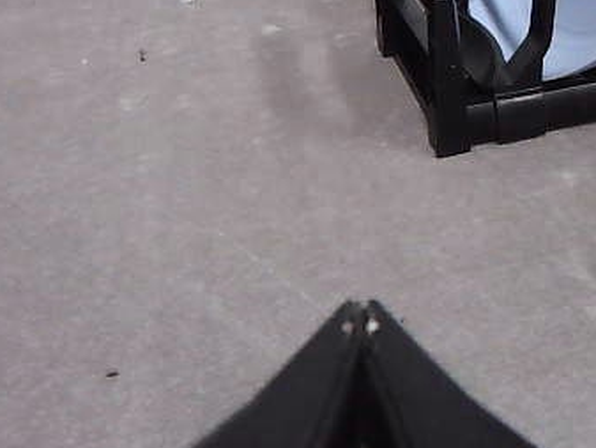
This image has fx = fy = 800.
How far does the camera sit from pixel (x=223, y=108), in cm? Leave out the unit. 41.6
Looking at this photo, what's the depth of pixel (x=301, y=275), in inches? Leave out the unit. 12.2
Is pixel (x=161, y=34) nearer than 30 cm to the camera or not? No.
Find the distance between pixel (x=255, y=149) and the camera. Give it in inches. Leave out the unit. 15.1
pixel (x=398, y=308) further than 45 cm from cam No.
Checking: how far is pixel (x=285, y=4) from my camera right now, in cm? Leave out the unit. 51.3
